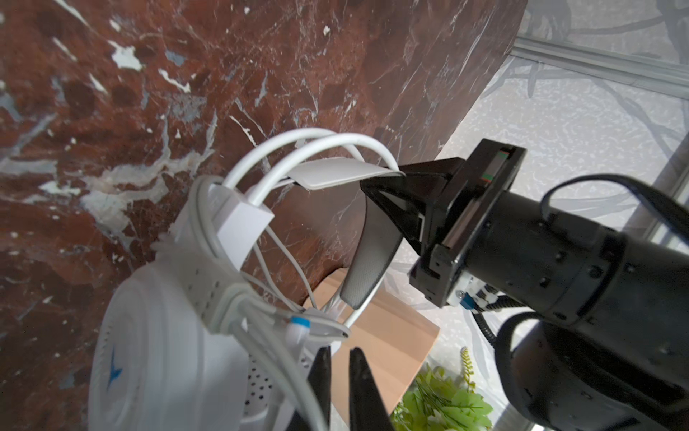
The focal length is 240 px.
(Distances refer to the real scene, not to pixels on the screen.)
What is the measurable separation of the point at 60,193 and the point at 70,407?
0.168 meters

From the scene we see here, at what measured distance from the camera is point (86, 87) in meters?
0.105

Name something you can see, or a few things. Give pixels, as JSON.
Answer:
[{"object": "white headphones", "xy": [160, 355]}, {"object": "white cable", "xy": [239, 298]}]

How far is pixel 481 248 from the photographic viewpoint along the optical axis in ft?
0.472

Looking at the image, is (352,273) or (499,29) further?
(499,29)

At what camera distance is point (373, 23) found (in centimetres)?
21.0

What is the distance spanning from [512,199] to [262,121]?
0.171 metres

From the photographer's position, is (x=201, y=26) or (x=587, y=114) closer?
(x=201, y=26)

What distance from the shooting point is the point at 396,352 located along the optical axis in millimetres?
320

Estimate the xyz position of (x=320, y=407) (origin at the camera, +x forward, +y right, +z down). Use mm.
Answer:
(64, -4, 47)

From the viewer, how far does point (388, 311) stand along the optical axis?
1.192 feet

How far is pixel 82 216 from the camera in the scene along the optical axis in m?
0.126

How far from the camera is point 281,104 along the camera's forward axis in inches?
7.17

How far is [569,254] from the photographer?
119mm

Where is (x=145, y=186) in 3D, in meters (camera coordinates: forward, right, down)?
(0.141, -0.111, -0.017)

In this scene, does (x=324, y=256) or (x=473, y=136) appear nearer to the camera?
(x=324, y=256)

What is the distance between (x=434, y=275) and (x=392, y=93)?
0.221 metres

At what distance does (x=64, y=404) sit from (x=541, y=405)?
32.8cm
